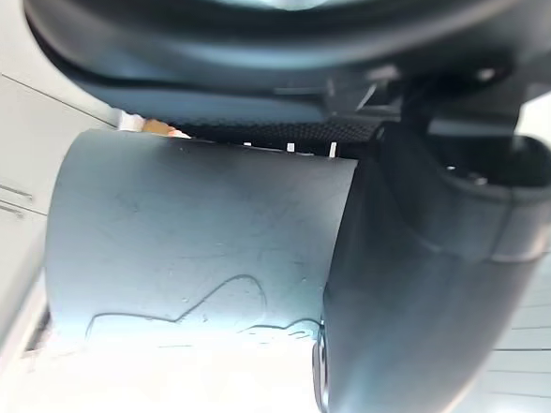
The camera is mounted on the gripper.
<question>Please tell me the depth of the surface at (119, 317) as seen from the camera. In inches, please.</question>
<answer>Roughly 2.8 in from the viewpoint.</answer>
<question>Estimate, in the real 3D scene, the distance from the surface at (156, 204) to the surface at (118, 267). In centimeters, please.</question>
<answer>Roughly 1.8 cm.</answer>
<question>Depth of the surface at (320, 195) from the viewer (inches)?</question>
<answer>That's 3.1 in.</answer>
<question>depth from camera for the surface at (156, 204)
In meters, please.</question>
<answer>I'd estimate 0.075 m.</answer>
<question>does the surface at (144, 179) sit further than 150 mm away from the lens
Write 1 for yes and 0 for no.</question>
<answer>0</answer>
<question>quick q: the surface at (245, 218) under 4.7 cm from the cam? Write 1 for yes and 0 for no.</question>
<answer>0</answer>
